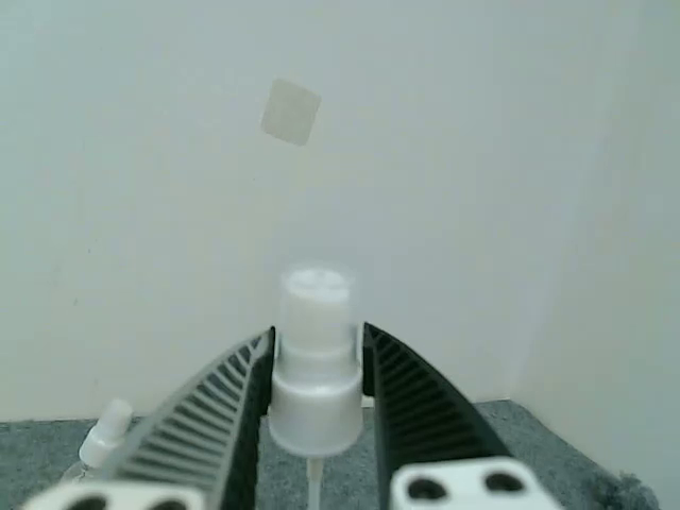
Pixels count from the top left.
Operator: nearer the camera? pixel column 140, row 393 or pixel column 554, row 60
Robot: Pixel column 140, row 393
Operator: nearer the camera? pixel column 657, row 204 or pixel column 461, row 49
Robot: Pixel column 461, row 49
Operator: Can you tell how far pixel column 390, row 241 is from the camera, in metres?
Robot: Approx. 0.611 m
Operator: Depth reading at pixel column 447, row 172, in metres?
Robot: Approx. 0.613 m
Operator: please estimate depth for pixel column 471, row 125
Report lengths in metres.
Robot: Approx. 0.605 m
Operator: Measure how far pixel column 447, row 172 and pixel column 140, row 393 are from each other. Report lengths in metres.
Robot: Approx. 0.452 m
